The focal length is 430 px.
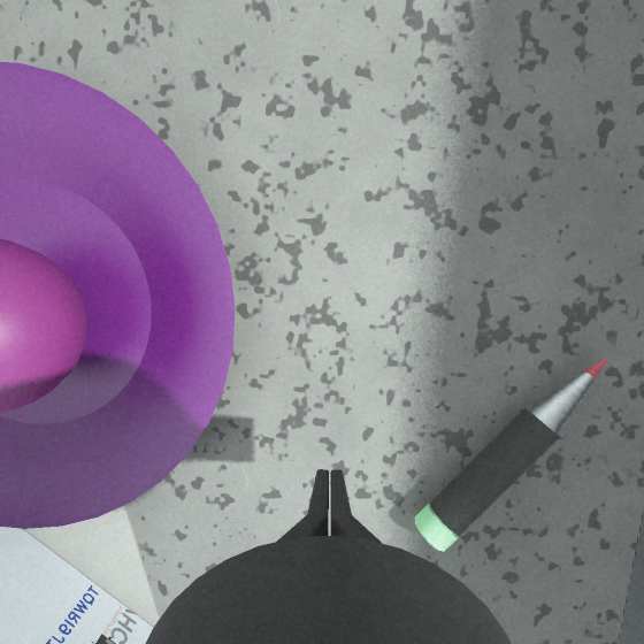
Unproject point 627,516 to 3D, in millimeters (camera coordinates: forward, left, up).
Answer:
(203, -144, -92)

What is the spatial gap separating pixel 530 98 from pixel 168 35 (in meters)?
0.157

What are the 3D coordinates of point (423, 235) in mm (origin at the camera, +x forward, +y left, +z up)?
(191, -45, 39)

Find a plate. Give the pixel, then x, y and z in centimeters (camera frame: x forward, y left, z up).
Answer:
(131,291), at (19.3, 8.5, 1.4)

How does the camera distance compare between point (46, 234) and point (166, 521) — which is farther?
point (166, 521)

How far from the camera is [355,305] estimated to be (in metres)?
0.196

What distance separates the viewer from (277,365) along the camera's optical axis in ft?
0.658

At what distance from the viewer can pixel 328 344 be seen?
198 millimetres

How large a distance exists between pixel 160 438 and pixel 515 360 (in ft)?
0.534

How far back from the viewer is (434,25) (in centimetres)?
18.0

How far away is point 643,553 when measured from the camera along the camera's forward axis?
488 millimetres

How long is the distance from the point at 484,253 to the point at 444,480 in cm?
10.7

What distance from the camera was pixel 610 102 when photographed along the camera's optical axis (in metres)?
0.182

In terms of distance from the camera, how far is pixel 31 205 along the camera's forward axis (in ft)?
0.624

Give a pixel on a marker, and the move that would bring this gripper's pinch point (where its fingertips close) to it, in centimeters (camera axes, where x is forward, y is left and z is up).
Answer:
[501, 462], offset (2.8, -7.4, 0.4)

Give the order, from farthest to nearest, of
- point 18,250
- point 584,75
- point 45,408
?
point 45,408 > point 584,75 > point 18,250

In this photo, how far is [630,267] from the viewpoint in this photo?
0.189m

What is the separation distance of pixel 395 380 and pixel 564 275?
0.088m
